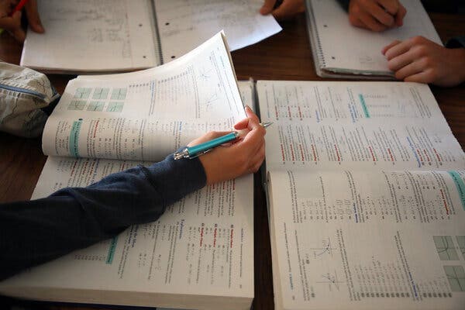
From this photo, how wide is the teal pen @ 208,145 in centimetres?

1 centimetre

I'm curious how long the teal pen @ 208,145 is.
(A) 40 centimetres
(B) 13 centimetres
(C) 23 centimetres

(B)

